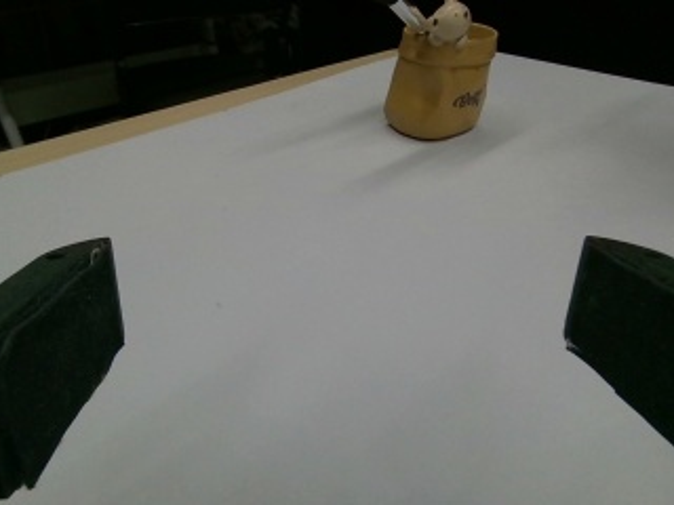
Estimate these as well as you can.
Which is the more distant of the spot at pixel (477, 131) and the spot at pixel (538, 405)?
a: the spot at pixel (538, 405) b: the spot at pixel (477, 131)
b: the spot at pixel (477, 131)
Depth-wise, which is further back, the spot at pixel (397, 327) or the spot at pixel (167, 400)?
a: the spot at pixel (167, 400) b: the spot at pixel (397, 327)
b: the spot at pixel (397, 327)
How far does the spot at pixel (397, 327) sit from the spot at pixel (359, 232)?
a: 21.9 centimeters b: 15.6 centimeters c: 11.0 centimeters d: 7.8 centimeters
d: 7.8 centimeters
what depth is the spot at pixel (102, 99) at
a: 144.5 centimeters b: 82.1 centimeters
a: 144.5 centimeters
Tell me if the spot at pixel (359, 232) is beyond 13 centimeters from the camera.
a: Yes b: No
a: Yes
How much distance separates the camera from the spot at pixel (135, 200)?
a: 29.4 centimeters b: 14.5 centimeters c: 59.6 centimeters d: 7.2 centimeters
a: 29.4 centimeters
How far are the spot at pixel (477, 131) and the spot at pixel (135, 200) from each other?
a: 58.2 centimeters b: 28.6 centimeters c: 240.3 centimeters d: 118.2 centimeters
b: 28.6 centimeters
